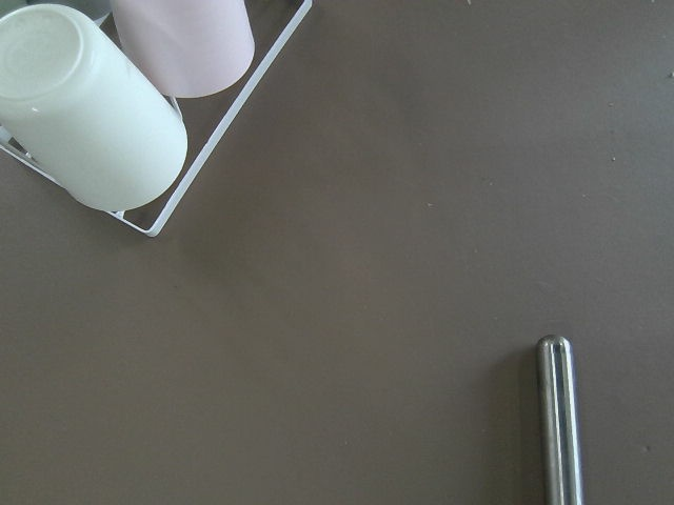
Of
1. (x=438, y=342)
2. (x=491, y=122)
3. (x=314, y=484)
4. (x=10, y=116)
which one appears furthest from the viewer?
(x=491, y=122)

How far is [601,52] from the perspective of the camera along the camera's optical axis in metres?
0.41

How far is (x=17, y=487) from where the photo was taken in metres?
0.32

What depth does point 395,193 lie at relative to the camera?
0.37m

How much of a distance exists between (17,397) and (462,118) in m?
0.38

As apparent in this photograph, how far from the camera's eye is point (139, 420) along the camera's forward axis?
33.4cm

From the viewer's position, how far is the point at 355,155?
0.38 meters

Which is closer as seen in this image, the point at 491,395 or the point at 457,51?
the point at 491,395

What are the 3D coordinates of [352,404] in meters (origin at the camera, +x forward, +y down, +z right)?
(0.346, 0.105, 0.010)

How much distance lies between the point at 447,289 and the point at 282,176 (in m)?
0.15

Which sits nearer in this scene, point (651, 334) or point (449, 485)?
point (449, 485)

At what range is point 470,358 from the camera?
0.36 meters

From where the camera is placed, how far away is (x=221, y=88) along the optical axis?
0.935 ft

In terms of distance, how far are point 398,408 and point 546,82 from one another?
0.28 meters

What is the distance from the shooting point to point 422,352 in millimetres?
355

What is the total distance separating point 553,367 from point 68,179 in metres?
0.32

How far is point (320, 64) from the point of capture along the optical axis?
388 millimetres

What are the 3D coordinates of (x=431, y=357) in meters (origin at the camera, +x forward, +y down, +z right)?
(0.355, 0.074, 0.068)

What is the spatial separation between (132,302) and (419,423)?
221 millimetres

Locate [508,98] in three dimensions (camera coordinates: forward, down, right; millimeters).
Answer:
(394, -127, 137)

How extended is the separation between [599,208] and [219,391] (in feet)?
1.05

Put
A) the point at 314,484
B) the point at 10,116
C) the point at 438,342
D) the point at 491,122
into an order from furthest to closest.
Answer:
the point at 491,122, the point at 438,342, the point at 314,484, the point at 10,116

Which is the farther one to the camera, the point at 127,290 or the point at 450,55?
the point at 450,55
